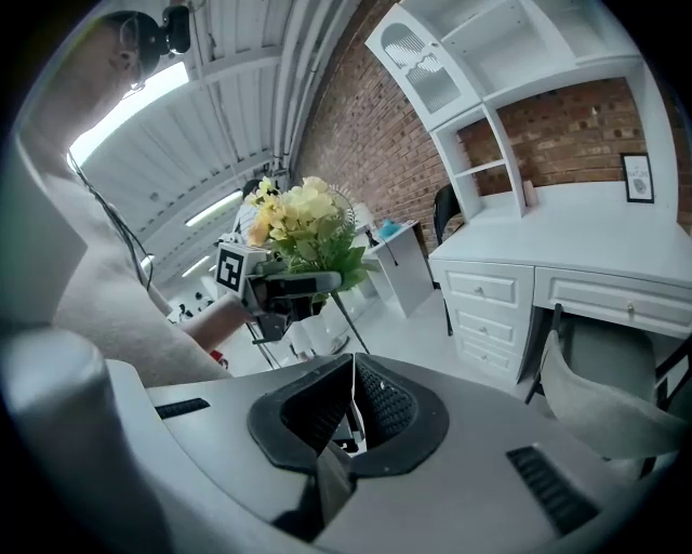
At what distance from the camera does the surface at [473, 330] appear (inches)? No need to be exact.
The estimated depth of the surface at [473, 330] from the camera is 25 in.
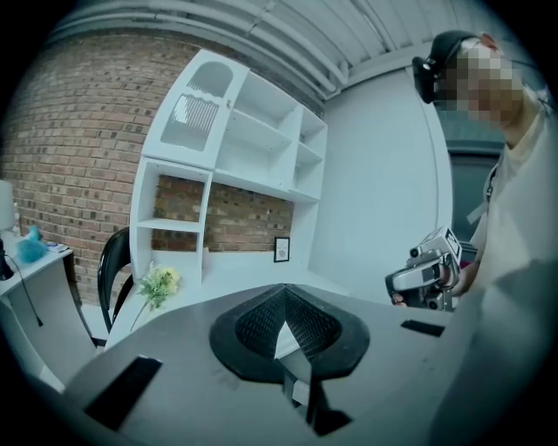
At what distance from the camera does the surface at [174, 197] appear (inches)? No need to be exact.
The estimated depth of the surface at [174, 197] from the camera is 25 in.
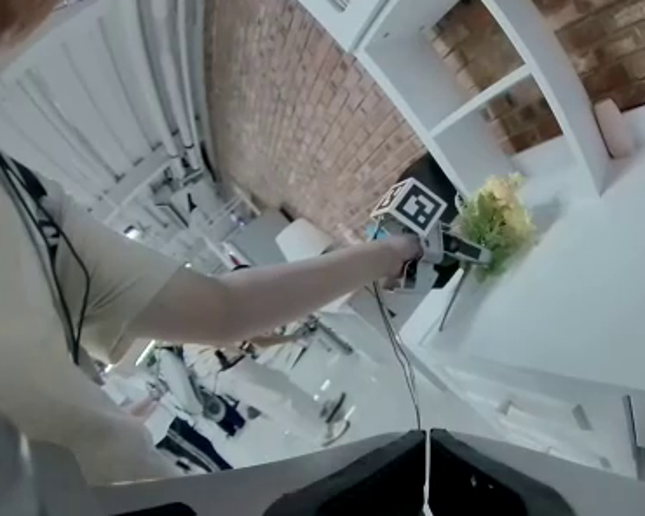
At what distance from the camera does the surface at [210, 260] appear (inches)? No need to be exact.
The estimated depth of the surface at [210, 260] from the camera is 158 in.
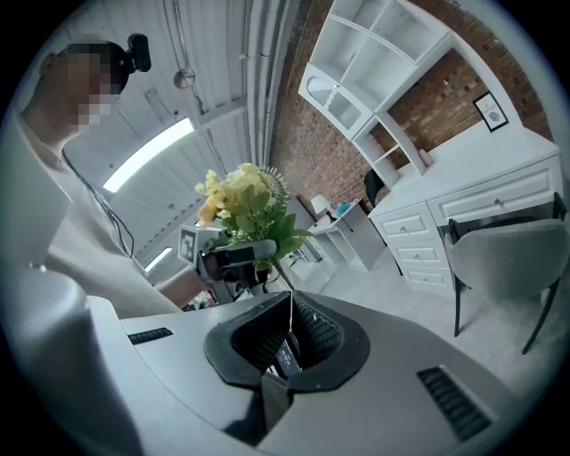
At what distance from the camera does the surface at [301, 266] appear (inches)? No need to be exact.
The estimated depth of the surface at [301, 266] from the camera is 124 in.
